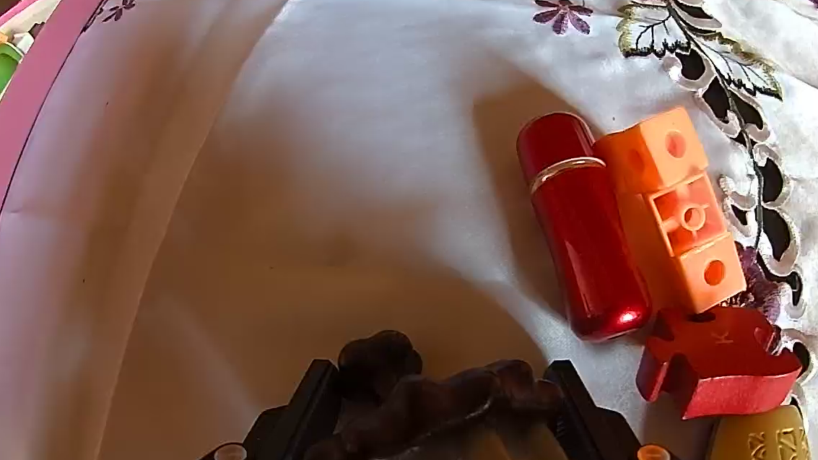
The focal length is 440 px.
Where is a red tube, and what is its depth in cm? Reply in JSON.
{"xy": [584, 231], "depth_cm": 12.2}
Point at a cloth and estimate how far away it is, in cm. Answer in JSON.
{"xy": [306, 108], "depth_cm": 16.2}
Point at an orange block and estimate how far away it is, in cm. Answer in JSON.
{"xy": [681, 209], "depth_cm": 11.5}
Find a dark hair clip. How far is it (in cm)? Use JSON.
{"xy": [429, 426], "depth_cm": 8.3}
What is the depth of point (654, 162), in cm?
11.3
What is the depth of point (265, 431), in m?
0.086
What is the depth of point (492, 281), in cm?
13.6
